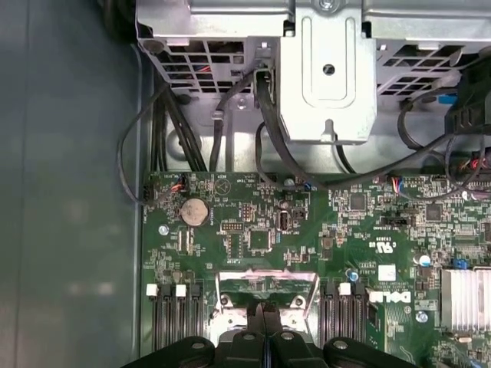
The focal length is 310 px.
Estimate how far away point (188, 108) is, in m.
0.252
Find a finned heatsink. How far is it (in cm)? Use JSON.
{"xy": [467, 300], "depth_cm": 21.9}
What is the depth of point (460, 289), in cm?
21.9
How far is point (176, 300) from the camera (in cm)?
22.4
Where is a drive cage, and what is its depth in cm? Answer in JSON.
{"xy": [329, 69], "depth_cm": 15.2}
